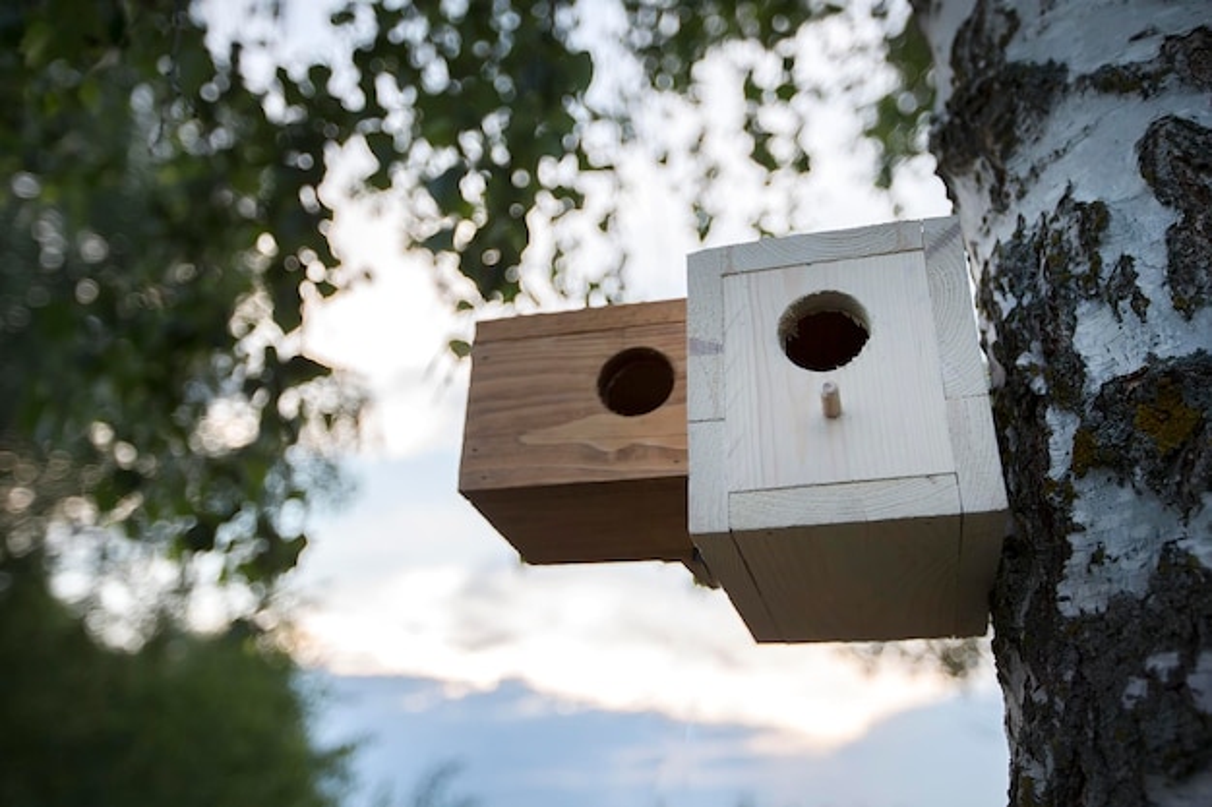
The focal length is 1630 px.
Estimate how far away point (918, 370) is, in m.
0.862
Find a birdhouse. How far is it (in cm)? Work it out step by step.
Position in the image: (843, 436)
Edge pixels: (816, 235), (870, 637)
Span in the image = √((870 - 816)² + (637 - 235)²) = 406 px
True span ≈ 21.6 cm
Depth = focal length · true span / span in the image = 1630 · 21.6 / 406 = 86.7 cm
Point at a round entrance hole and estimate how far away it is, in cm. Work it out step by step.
Position in the image: (823, 331)
Edge pixels: (779, 341), (866, 320)
Span in the image = √((866 - 779)² + (341 - 320)²) = 89 px
True span ≈ 5.6 cm
Depth = focal length · true span / span in the image = 1630 · 5.6 / 89 = 102.6 cm
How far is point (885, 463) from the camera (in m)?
0.828
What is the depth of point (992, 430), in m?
0.822
